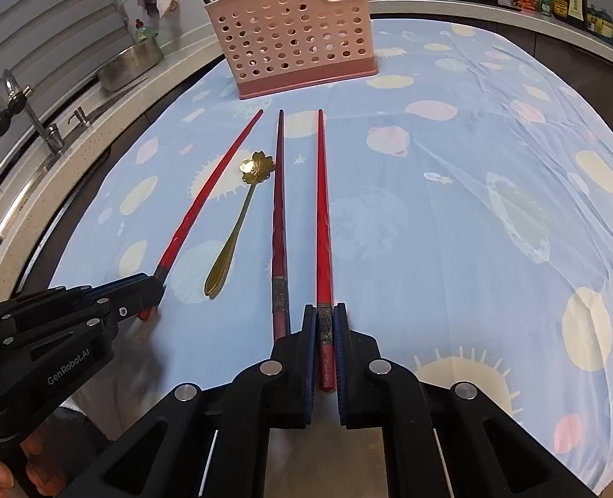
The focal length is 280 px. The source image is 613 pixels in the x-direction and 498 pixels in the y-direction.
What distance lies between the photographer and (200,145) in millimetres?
272

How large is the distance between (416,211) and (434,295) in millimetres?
54

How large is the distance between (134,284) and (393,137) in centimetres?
20.9

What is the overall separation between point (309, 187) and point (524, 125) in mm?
210

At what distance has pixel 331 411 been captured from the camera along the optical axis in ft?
0.340

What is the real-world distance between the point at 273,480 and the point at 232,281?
0.109 meters

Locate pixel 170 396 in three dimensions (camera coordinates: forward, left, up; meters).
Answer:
(0.063, 0.039, -0.041)

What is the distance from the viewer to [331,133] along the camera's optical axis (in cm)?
21.9

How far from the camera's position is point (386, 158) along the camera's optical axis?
185 millimetres

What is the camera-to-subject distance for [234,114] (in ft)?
0.966

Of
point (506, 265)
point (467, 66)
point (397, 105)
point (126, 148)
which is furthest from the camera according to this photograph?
point (126, 148)

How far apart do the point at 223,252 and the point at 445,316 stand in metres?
0.134

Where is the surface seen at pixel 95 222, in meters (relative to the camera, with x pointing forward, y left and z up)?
(0.255, 0.250, 0.030)

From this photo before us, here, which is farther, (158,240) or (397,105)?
(397,105)

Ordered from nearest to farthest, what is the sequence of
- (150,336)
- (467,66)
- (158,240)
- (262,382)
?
(262,382), (150,336), (158,240), (467,66)

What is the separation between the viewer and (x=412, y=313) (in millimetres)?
120

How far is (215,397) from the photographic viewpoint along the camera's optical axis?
71 mm

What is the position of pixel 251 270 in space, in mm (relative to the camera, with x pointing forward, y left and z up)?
(158, 32, -12)

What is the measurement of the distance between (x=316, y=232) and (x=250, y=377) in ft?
0.337

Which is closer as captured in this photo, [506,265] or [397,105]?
[506,265]

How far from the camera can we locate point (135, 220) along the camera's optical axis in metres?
0.226

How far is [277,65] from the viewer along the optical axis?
0.930 feet

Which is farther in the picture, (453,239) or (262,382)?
(453,239)
